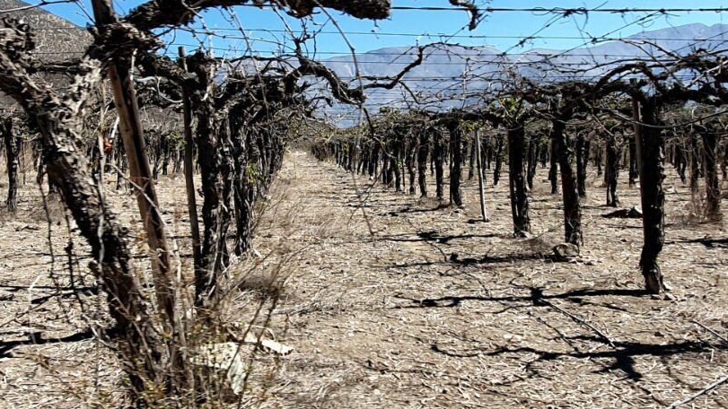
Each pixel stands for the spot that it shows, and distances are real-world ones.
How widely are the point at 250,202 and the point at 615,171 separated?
11320 mm

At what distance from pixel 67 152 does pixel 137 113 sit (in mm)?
773

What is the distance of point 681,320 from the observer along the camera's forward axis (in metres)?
6.92

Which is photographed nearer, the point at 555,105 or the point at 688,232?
the point at 555,105

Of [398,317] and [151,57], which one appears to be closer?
[151,57]

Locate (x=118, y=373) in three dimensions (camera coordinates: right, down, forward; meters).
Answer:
(-1.87, 1.28, 4.77)

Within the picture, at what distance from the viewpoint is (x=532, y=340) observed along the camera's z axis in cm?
633

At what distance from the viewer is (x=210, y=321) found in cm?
290

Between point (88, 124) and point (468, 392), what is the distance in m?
3.40

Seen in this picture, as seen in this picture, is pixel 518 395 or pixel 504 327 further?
pixel 504 327

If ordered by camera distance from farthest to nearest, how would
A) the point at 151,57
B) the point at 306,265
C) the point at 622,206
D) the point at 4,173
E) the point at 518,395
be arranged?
the point at 4,173
the point at 622,206
the point at 306,265
the point at 518,395
the point at 151,57

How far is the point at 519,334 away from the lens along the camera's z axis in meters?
6.54

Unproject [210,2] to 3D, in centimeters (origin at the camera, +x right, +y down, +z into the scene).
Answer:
(-75, -100, 301)

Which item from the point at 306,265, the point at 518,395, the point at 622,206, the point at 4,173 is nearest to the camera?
the point at 518,395

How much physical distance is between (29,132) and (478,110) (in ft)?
43.8

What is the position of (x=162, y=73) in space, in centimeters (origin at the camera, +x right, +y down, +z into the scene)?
(-154, -100, 469)

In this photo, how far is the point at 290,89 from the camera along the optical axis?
233 inches

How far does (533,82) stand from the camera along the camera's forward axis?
7709 millimetres

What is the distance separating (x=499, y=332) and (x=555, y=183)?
1227 cm

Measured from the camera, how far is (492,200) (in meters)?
20.7

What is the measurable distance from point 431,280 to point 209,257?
402cm

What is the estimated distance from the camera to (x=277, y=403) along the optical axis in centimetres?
451

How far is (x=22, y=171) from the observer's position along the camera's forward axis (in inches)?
121
